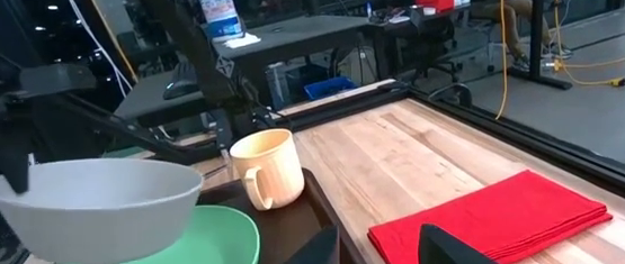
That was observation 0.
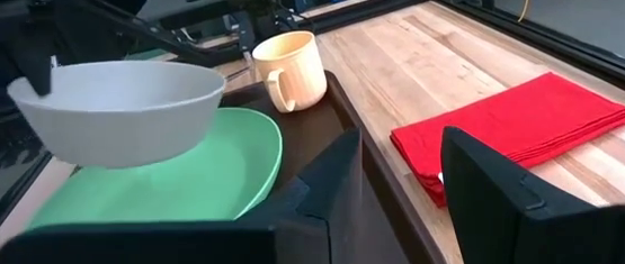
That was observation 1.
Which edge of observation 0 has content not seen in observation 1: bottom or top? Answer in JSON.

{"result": "top"}

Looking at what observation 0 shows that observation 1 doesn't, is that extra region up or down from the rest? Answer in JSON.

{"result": "up"}

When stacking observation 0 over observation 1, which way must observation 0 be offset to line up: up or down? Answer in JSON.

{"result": "up"}

